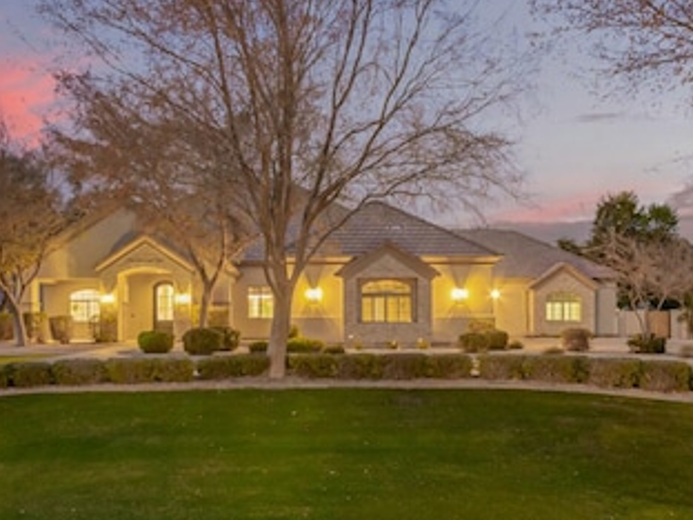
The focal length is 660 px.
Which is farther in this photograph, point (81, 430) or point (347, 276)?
point (347, 276)

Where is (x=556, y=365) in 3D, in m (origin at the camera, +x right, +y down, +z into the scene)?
(4.47, 2.31, 14.25)

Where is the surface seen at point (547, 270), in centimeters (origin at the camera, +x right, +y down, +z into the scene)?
(970, 60, 3270)

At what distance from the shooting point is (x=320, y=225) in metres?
24.8

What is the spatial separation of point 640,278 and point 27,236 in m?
25.4

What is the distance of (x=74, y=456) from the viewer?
8.12 m

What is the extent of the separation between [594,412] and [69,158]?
16978 millimetres

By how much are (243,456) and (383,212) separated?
20394 millimetres

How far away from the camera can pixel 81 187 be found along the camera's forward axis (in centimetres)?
2665

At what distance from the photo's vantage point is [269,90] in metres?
14.1

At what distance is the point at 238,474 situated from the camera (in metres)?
7.36

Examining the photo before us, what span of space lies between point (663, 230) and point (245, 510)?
161ft

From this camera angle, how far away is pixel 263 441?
900 centimetres

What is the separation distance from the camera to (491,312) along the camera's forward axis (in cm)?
2848

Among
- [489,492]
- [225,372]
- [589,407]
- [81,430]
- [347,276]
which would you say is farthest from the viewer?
[347,276]

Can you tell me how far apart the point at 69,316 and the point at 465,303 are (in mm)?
17600

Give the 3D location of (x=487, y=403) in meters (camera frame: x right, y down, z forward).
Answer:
(2.50, 2.59, 11.73)

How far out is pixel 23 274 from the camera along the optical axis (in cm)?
2670

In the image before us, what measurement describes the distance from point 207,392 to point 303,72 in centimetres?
694

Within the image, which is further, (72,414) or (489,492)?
(72,414)

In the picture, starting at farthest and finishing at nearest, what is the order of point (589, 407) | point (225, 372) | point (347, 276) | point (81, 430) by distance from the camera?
1. point (347, 276)
2. point (225, 372)
3. point (589, 407)
4. point (81, 430)

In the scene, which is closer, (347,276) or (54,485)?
(54,485)

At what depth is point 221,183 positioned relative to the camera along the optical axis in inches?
581
